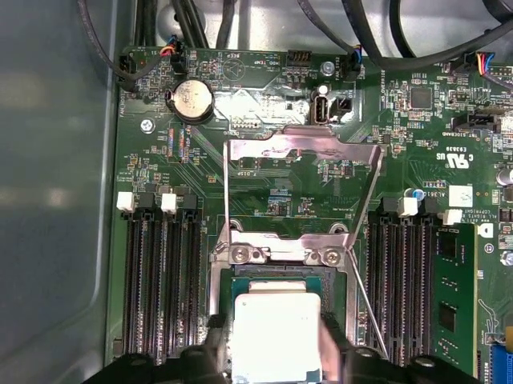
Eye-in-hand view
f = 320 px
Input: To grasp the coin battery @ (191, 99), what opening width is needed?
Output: 0.9 inches
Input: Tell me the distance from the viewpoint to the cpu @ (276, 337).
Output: 6.1 inches
